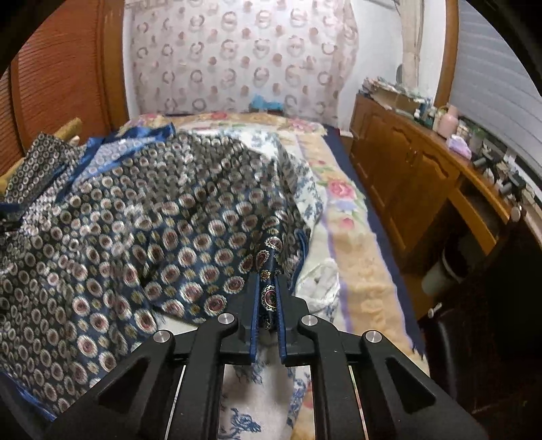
Q: How far off is the flowered cream blanket @ (352, 237) from whoever took this picture?
(A) 559 mm
(B) 800 mm
A: (A) 559 mm
Q: Q: distance between the spot at pixel (336, 172) and the white crumpled cloth @ (322, 281)?
(A) 1191 mm
(B) 581 mm
A: (B) 581 mm
Q: How far does the camera sit from the white crumpled cloth @ (322, 281)?
(A) 652 mm
(B) 394 mm
A: (B) 394 mm
Q: Camera distance of the spot at pixel (408, 179)?
(A) 263 mm
(B) 518 mm
(C) 2001 mm
(D) 1018 mm
A: (D) 1018 mm
Q: Compared to the spot at pixel (346, 171), how much farther from the lens is the spot at pixel (407, 195)?
(A) 72 mm
(B) 153 mm
A: (B) 153 mm
Q: Please tell me the depth of the spot at pixel (290, 69) as seen from the camera.
(A) 1552 mm
(B) 777 mm
A: (A) 1552 mm
